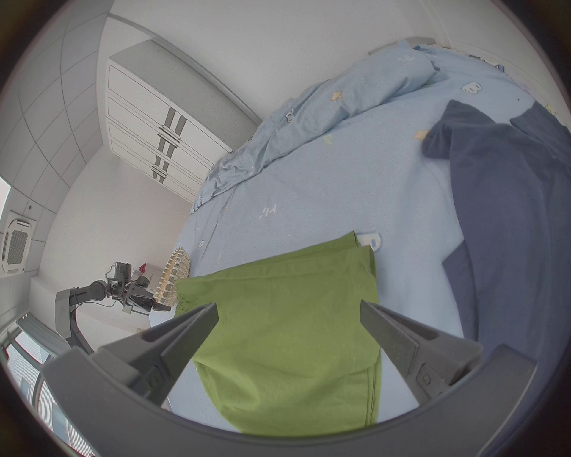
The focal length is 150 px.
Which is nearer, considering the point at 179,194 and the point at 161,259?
the point at 179,194

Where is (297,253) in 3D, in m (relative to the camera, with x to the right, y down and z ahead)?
(0.019, 0.038, 0.234)

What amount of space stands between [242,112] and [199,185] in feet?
3.320

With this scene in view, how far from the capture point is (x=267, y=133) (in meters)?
0.535

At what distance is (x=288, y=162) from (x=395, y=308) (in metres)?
0.408

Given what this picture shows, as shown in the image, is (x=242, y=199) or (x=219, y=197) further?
(x=219, y=197)

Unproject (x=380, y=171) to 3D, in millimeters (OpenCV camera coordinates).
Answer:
(143, -85, 200)

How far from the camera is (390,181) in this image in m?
0.181

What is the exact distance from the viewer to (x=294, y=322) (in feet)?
0.558

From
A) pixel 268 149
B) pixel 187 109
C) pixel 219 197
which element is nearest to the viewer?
pixel 268 149

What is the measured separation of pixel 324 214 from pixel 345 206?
0.036 meters

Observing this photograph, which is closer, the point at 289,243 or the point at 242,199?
the point at 289,243

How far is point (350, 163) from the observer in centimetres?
25.0

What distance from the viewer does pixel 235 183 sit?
0.652 meters

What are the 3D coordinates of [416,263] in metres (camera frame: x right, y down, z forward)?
(0.132, 0.035, 0.124)

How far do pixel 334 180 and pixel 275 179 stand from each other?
0.199 m

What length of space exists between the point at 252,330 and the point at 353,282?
16.0cm

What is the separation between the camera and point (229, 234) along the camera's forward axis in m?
0.449

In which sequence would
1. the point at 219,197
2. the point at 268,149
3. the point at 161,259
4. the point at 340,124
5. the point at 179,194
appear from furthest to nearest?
the point at 161,259 > the point at 179,194 > the point at 219,197 > the point at 268,149 > the point at 340,124

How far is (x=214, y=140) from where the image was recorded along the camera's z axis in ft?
3.655

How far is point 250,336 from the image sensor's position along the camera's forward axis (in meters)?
0.196

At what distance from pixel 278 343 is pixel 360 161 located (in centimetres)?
30.1

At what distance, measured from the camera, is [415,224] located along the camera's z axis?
0.139 meters
